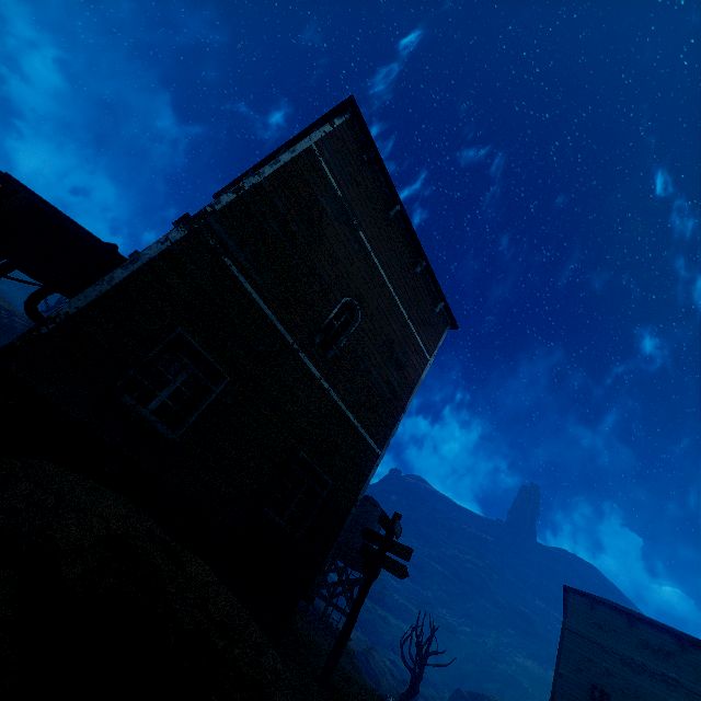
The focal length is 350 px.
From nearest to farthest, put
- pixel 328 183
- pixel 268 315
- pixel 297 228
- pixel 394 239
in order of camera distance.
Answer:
pixel 268 315 → pixel 297 228 → pixel 328 183 → pixel 394 239

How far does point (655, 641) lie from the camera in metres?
18.5

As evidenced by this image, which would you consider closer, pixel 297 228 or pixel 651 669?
pixel 297 228

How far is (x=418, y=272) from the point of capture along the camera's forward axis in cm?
1211

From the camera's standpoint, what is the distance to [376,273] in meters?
10.6

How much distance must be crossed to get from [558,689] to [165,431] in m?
25.1

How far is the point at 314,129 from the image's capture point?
10.3m

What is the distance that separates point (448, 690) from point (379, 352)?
76.9 meters

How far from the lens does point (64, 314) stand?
5.27 m

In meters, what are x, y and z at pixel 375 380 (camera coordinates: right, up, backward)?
(0.74, -0.90, -10.50)

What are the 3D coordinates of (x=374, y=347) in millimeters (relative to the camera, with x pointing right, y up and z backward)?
(705, 82, -10492)

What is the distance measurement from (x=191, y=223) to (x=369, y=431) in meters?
6.97

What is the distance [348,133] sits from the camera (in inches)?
387

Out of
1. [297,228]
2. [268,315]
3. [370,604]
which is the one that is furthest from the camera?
[370,604]

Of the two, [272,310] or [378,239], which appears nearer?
[272,310]

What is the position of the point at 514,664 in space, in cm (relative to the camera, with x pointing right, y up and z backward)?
(3516, -6737, -7525)

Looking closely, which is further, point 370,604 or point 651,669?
point 370,604

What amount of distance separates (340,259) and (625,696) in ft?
84.1

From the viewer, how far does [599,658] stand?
739 inches

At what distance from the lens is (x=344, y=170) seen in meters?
9.68

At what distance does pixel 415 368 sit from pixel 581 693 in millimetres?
20637

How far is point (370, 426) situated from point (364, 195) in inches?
267

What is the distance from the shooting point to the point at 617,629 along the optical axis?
19.3 metres
